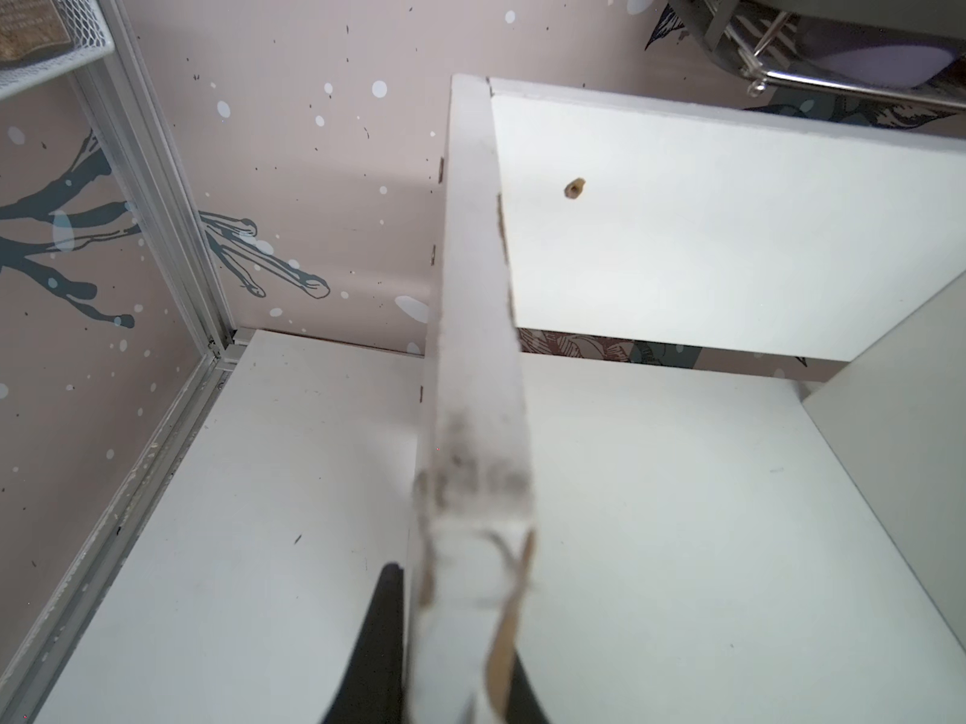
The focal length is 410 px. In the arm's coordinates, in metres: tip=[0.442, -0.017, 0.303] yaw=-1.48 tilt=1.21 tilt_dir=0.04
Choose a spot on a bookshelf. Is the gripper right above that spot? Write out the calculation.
Bookshelf: at (742, 220)
Spot straight below the gripper: (438, 583)
Gap right in the picture ≈ 0.107 m
Gap up in the picture ≈ 0.105 m
Picture right, in the arm's axes = (cos(yaw), sin(yaw)) = (cos(-1.48), sin(-1.48)) = (0.091, -0.996)
Picture up, in the arm's axes = (-sin(yaw), cos(yaw)) = (0.996, 0.091)
Move = gap right × picture right + gap up × picture up = 0.107 × (0.091, -0.996) + 0.105 × (0.996, 0.091) = (0.114, -0.097) m
New position = tip + move = (0.442, -0.017) + (0.114, -0.097) = (0.556, -0.114) m
Length of the move = √(0.114² + (-0.097)²) = 0.150 m
Lined up (within 0.02 m)? 0.150 ≥ 0.02, so no
